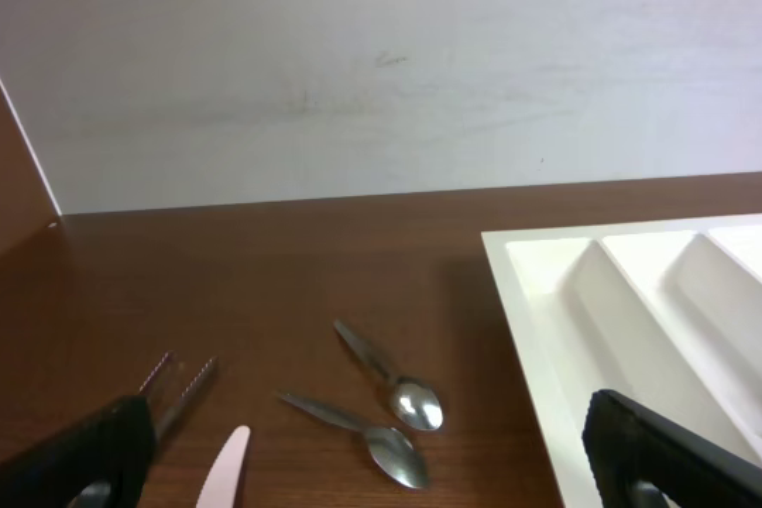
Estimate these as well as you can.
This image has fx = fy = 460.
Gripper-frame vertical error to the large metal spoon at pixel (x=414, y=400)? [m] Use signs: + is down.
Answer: 0.143
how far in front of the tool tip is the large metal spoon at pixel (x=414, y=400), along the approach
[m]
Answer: 0.155
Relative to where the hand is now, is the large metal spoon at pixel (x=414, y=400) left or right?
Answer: right
